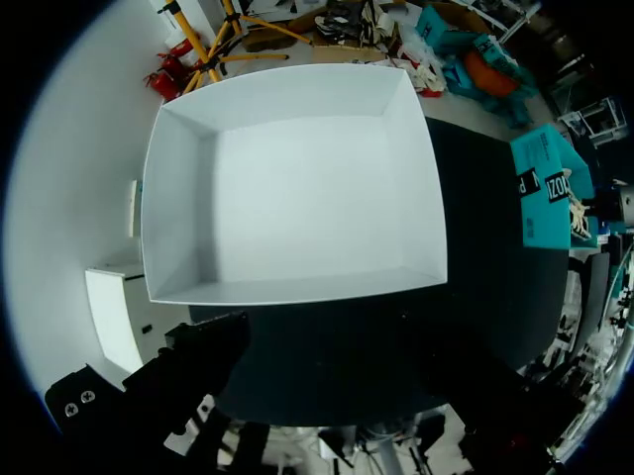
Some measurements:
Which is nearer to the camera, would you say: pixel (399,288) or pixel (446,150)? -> Pixel (399,288).
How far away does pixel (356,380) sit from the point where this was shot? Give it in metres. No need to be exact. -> Roughly 0.35 meters.
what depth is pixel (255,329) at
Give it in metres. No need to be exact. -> Roughly 0.34 meters.
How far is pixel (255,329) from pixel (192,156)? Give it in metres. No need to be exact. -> Roughly 0.35 meters.
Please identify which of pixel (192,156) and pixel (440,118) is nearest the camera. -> Pixel (192,156).
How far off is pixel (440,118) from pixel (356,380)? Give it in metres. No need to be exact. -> Roughly 1.55 meters.
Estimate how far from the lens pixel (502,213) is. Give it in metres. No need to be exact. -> Roughly 0.35 meters.
